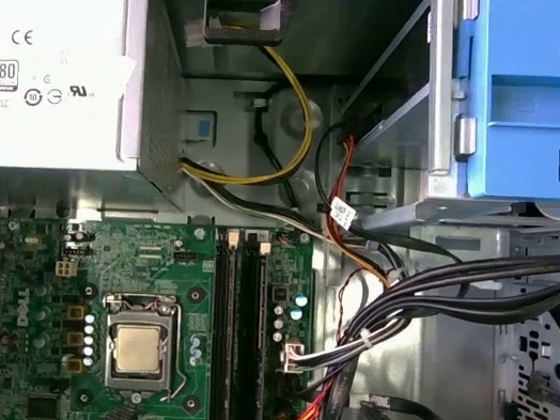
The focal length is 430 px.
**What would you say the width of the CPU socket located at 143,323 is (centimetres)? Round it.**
approx. 5 cm

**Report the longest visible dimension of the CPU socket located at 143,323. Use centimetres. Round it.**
approx. 7 cm

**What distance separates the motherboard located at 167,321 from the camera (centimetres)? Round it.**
approx. 29 cm

